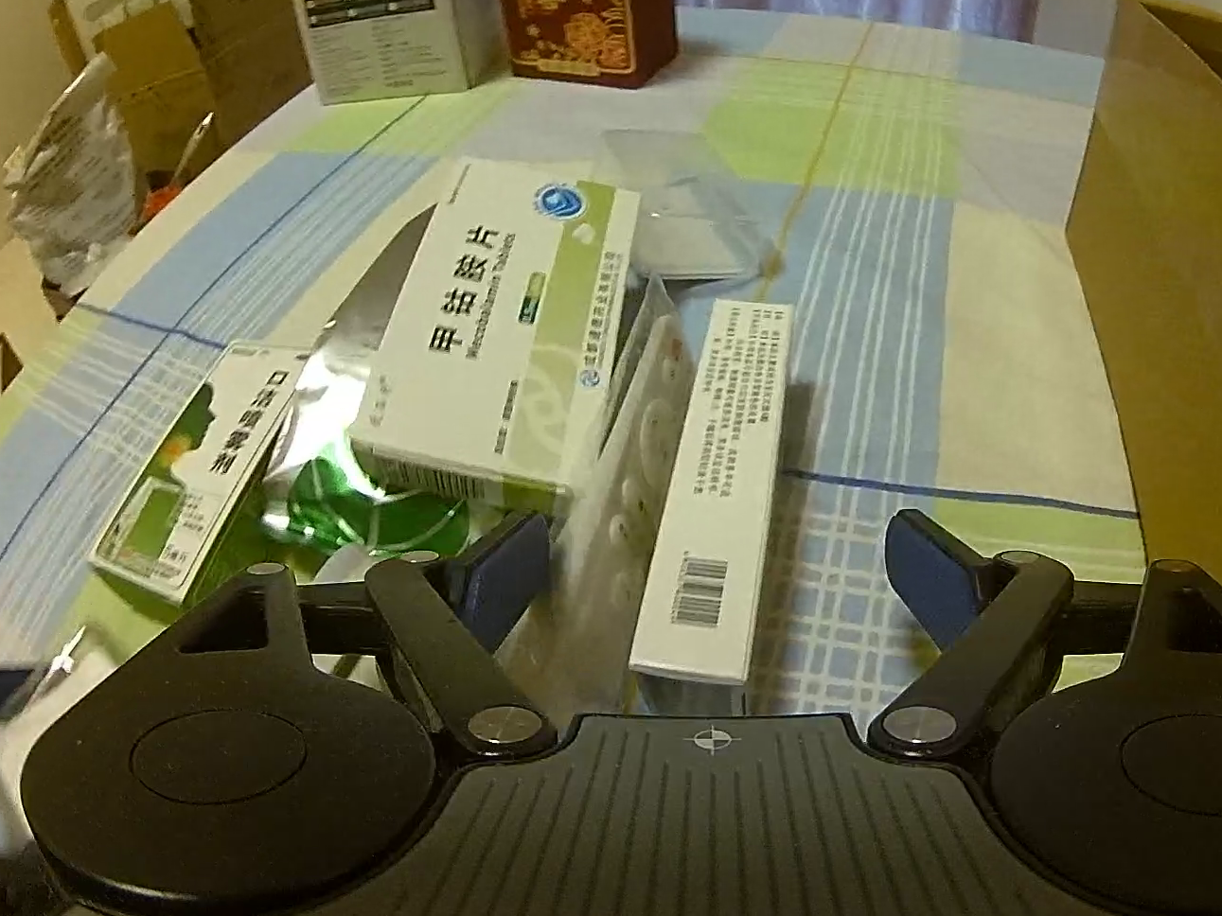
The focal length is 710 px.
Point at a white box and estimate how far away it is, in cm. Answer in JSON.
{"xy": [694, 638], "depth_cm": 14.9}
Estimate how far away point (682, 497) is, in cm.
17.6
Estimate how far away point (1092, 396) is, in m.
0.244
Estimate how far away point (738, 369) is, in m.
0.208
